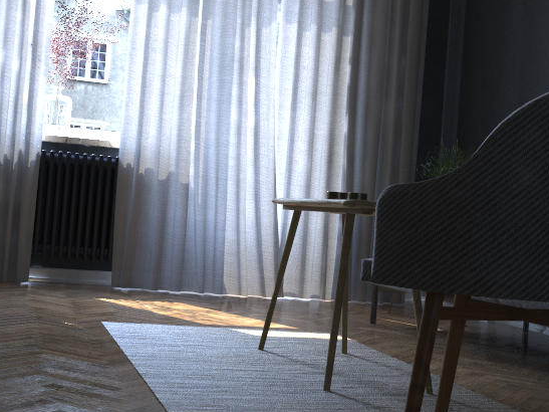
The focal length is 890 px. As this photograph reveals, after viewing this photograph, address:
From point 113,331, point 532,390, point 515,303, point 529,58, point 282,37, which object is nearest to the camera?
point 532,390

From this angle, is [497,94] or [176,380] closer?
[176,380]

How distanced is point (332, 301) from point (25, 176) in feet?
6.28

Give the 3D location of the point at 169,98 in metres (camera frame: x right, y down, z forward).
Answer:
(-0.60, -0.61, 5.03)

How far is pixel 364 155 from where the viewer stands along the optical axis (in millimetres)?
5425

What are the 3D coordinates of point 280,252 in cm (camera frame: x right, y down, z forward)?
(3, 27, 523)

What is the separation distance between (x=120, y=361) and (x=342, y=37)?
10.2ft

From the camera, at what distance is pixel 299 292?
17.4ft

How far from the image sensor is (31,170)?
4818 mm

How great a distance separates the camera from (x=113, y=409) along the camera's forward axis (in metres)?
2.09

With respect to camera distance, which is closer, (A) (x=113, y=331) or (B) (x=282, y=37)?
(A) (x=113, y=331)

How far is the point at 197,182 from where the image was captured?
5.06m

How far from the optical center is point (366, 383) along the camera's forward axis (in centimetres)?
271

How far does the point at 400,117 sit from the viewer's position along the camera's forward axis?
550 cm

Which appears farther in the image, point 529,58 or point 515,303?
point 529,58

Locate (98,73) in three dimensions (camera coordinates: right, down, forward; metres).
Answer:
(-1.07, -0.80, 5.33)

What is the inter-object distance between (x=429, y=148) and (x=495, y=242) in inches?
157

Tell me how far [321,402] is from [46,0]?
3273 millimetres

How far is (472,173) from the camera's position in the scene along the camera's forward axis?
6.01ft

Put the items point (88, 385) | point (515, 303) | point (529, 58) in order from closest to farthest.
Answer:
point (88, 385) → point (515, 303) → point (529, 58)

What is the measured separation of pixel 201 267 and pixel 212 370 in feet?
7.83

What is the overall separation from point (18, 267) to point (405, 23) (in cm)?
274

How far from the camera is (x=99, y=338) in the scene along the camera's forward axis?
314cm
